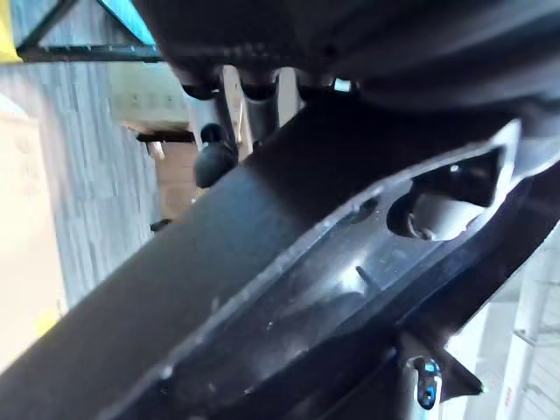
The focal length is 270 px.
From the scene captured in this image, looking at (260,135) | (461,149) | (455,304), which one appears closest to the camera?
(461,149)

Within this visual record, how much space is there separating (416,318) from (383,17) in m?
0.21

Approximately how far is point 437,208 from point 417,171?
28 millimetres

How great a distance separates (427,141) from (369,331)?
174 millimetres

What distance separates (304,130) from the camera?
76 millimetres

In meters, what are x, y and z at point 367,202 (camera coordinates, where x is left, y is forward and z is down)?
(-0.025, 0.085, -0.007)

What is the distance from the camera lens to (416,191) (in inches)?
3.27

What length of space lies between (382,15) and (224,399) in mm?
201

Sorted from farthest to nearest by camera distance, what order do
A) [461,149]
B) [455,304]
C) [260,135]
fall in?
1. [455,304]
2. [260,135]
3. [461,149]

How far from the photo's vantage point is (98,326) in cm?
7.1

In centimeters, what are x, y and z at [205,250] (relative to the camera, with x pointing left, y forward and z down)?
(2.1, 7.2, 0.7)

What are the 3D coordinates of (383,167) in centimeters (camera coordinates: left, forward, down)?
(-2.1, 6.0, -1.3)

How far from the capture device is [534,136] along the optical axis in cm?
6.1

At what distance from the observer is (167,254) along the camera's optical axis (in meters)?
0.07

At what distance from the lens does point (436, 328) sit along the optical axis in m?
0.20

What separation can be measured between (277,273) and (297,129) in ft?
0.13

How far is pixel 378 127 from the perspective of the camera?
6.7 centimetres

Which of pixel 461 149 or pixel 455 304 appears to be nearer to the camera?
pixel 461 149

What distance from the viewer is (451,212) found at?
7.8cm

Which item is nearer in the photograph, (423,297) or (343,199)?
(343,199)

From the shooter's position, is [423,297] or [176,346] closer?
[176,346]

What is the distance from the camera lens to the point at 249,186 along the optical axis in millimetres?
73

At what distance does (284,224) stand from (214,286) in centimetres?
2.3
